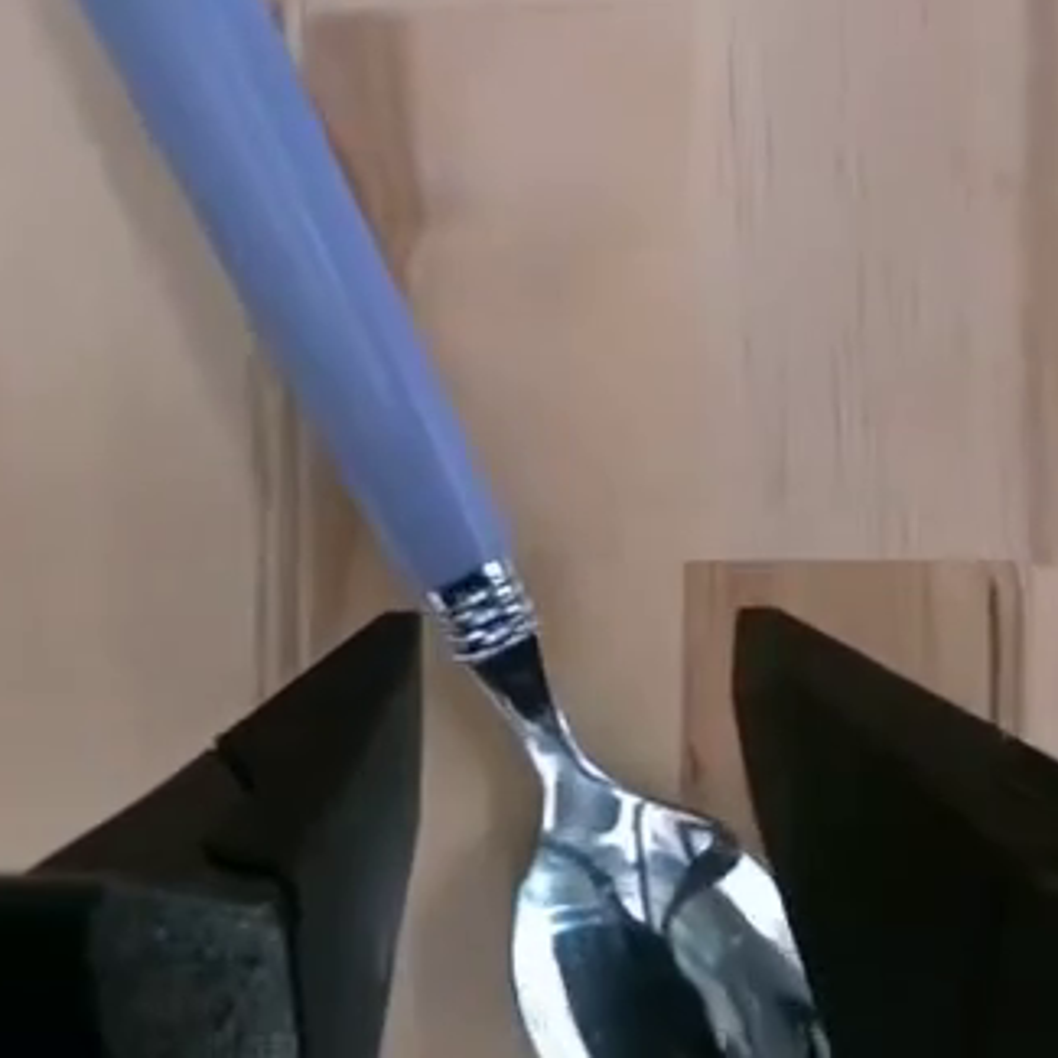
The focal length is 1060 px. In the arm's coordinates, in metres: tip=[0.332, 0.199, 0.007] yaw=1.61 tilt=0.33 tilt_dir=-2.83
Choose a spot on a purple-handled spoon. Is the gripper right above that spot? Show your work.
Purple-handled spoon: pixel (320, 343)
Going straight down, the gripper lands at: (586, 632)
Gap right in the picture ~ -0.028 m
Gap up in the picture ~ 0.032 m
Picture right, in the arm's axes = (cos(yaw), sin(yaw)) = (cos(1.61), sin(1.61)) = (-0.039, 0.999)
Picture up, in the arm's axes = (-sin(yaw), cos(yaw)) = (-0.999, -0.039)
Move = gap right * picture right + gap up * picture up = -0.028 * (-0.039, 0.999) + 0.032 * (-0.999, -0.039) = (-0.031, -0.029) m
New position = tip + move = (0.332, 0.199) + (-0.031, -0.029) = (0.301, 0.170) m
Length of the move = sqrt((-0.031)**2 + (-0.029)**2) = 0.042 m
Lined up (within 0.02 m)? 0.042 >= 0.02, so no
